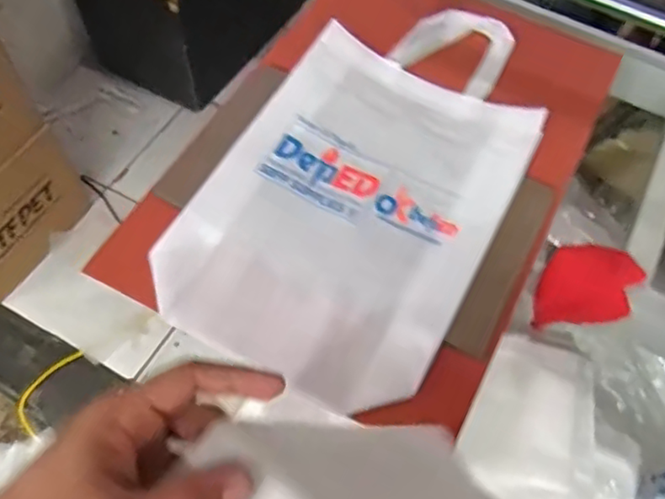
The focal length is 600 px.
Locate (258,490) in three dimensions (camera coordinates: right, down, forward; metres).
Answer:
(-0.035, 0.114, 0.286)

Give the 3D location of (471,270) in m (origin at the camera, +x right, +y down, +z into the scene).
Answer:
(0.142, 0.022, 0.613)

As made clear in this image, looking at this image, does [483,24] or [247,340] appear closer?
[247,340]

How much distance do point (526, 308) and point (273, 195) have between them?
0.41 m

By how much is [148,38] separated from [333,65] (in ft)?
3.81

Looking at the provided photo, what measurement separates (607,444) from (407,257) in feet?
1.65

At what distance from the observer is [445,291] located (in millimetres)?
602

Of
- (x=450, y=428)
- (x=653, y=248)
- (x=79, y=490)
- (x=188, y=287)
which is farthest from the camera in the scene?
(x=653, y=248)

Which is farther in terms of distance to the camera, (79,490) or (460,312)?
(460,312)

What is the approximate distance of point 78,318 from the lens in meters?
1.50

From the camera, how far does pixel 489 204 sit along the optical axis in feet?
2.16

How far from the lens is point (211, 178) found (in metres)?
0.65

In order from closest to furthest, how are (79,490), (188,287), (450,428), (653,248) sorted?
1. (79,490)
2. (450,428)
3. (188,287)
4. (653,248)

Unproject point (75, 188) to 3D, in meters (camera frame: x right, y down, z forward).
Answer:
(-0.666, -0.158, 1.576)

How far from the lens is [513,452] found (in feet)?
2.43

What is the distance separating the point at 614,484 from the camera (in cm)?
85.6

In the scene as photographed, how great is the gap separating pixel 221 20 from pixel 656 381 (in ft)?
4.67

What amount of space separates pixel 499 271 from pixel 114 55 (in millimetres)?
1527

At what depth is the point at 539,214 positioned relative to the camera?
2.160 feet

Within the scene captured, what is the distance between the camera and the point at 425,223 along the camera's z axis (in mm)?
646

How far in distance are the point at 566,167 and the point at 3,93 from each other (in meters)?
1.10

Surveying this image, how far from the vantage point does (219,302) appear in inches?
23.54
